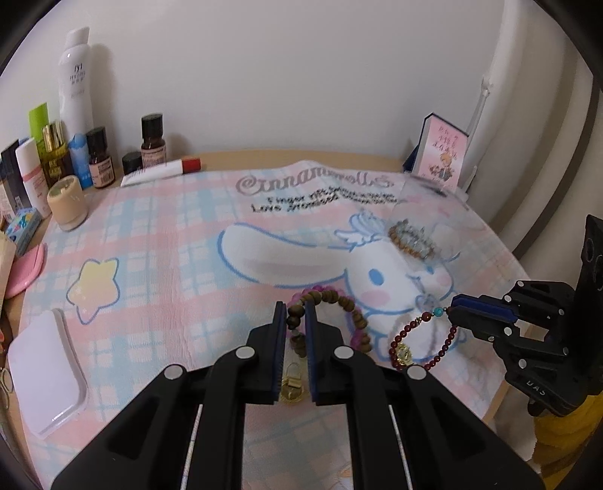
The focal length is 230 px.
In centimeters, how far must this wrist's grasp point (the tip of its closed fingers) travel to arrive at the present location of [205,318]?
7.1

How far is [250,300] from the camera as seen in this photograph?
0.564 feet

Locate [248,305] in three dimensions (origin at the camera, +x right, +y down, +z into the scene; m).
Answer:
(-0.037, 0.039, 0.169)

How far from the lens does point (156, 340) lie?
131mm

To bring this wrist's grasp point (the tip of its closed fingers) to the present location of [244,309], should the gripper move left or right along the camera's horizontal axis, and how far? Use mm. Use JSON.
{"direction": "left", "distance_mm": 40}

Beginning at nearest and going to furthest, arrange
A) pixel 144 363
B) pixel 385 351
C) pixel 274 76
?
pixel 144 363 → pixel 385 351 → pixel 274 76

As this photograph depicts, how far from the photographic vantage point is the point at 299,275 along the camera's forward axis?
0.201 m

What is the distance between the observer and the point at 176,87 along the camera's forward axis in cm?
24.1

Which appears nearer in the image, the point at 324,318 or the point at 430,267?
the point at 324,318

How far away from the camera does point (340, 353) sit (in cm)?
7.9

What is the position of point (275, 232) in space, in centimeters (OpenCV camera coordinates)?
(-2.2, -2.1, 23.2)

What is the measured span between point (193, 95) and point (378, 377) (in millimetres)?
388

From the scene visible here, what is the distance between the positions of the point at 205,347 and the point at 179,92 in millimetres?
340

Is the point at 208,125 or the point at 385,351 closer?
the point at 385,351

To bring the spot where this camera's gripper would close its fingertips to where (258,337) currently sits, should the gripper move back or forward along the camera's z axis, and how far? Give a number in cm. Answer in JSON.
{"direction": "back", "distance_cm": 3.8}

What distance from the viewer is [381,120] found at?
0.434 metres

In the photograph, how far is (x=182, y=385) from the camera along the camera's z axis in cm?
6.1

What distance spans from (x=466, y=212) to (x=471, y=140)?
0.371 m

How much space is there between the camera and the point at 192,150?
0.330 m

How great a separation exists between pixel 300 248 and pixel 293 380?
12.5 cm

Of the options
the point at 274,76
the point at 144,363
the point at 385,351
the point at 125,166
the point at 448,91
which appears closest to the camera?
the point at 144,363

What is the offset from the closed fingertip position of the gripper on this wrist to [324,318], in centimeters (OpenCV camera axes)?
(2.1, 1.7, 4.7)

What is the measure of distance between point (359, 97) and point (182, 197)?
0.379 metres

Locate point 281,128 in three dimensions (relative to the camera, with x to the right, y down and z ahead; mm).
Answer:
(-30, -223, 372)

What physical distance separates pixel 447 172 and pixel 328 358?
484mm

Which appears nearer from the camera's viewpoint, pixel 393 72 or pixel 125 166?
pixel 125 166

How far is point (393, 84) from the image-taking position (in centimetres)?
36.9
